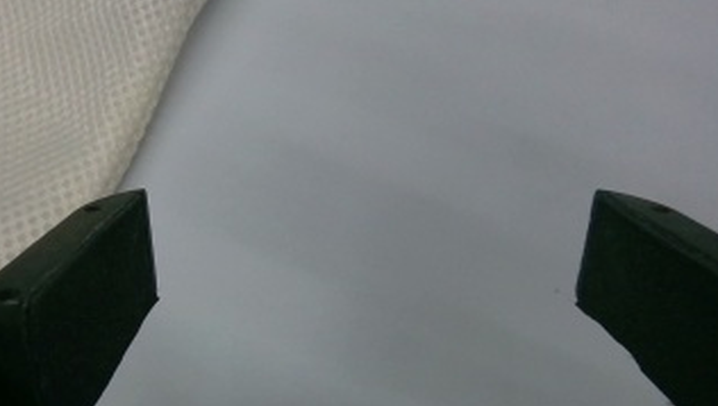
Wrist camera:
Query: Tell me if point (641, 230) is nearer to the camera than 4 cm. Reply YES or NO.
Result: NO.
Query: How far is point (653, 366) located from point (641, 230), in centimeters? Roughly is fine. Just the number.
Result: 2
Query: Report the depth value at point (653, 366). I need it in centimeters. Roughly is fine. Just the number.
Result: 8
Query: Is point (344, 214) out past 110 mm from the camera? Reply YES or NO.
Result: YES.
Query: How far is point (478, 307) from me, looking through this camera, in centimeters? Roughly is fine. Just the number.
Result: 16
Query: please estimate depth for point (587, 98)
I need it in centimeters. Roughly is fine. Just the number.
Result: 18
